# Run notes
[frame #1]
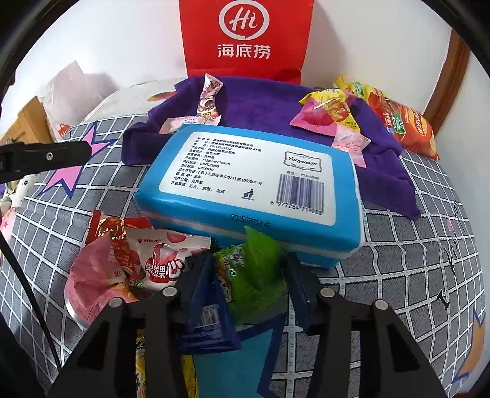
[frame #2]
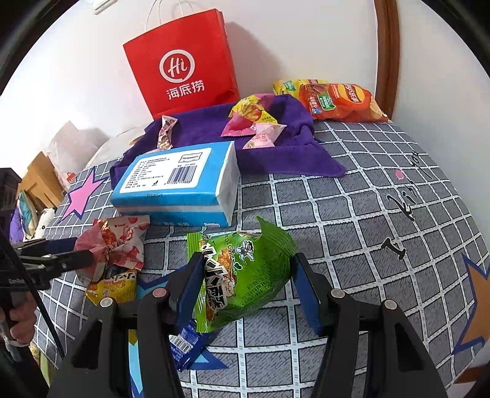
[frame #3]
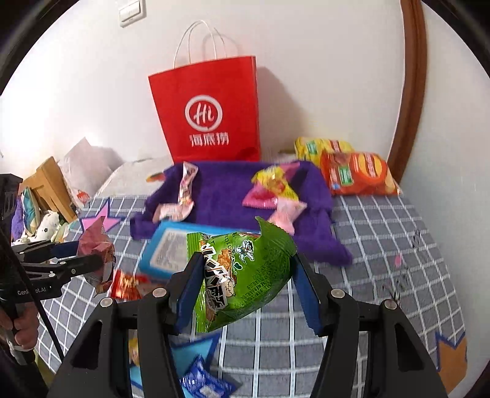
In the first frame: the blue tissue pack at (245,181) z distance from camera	117 millimeters.
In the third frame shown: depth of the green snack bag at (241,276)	103 millimeters.
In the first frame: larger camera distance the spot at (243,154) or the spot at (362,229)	The spot at (243,154).
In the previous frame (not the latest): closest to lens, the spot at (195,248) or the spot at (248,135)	The spot at (195,248).
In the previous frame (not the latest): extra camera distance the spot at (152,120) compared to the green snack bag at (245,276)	412 millimeters.
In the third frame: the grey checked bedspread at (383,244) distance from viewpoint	269 millimeters.
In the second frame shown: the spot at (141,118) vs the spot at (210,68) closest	The spot at (210,68).
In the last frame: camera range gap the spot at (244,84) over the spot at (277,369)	154 millimeters.
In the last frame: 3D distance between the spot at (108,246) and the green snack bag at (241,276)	150 millimeters.
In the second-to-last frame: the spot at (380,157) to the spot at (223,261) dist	289 millimeters.
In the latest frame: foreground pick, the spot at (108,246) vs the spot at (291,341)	The spot at (108,246).
